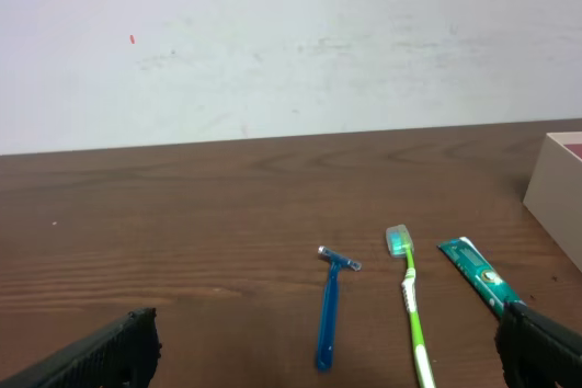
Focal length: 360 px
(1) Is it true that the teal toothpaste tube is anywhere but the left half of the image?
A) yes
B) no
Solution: A)
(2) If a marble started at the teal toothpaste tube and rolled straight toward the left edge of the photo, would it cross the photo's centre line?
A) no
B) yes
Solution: B)
